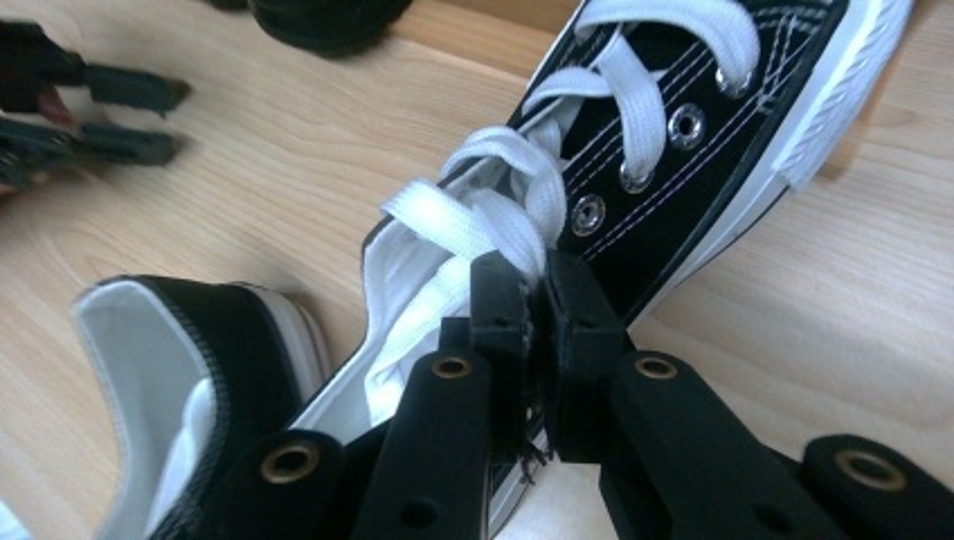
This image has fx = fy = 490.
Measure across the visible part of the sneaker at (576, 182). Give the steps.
Physical span ≈ 6.0 cm
Opposite edges: (517, 108), (665, 293)
Span in the image = √((665 - 517)² + (293 - 108)²) = 237 px
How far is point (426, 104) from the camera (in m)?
0.25
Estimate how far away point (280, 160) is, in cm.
26.4
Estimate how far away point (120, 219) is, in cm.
28.6
